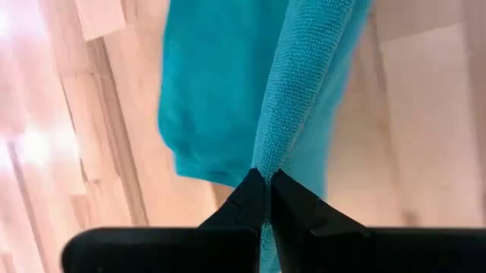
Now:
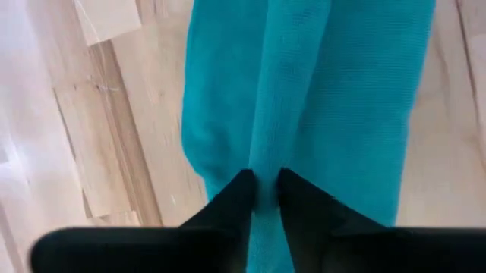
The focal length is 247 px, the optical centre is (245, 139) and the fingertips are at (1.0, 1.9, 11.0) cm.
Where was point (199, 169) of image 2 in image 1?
[170, 144]
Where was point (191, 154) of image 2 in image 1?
[165, 132]
